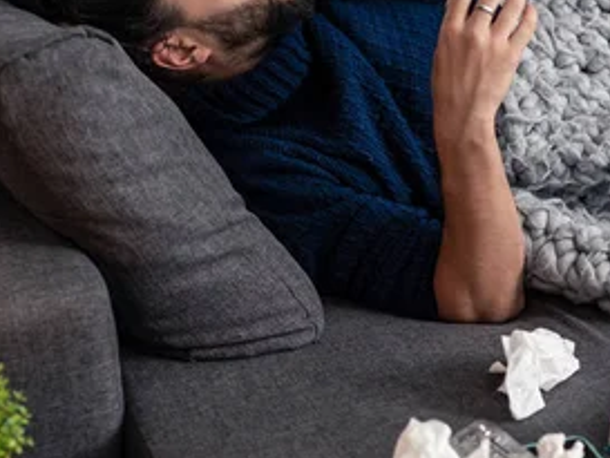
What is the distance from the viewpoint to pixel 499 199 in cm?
160

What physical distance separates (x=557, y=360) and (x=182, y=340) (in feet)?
1.27

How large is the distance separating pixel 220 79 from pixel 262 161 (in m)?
0.14

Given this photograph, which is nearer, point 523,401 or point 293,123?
point 523,401

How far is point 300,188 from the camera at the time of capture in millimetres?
1678

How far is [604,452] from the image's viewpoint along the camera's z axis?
142 cm

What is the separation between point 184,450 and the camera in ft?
4.67

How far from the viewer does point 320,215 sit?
1665 millimetres

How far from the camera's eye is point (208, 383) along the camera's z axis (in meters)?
1.51

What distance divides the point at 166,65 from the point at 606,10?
577 mm

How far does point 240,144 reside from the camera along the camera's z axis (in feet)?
5.73

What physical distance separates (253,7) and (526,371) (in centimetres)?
56

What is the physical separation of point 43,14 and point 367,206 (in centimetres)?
44

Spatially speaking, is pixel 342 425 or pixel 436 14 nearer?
pixel 342 425

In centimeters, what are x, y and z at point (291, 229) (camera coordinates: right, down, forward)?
(-2, 0, 167)

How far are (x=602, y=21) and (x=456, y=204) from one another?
16.4 inches

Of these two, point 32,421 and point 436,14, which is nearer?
point 32,421

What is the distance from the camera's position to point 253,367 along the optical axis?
5.07 feet

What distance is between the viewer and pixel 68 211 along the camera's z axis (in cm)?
143

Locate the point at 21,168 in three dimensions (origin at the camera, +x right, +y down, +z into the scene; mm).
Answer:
(-280, -60, 1444)

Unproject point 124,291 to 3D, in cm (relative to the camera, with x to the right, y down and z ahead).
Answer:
(-18, 6, 150)
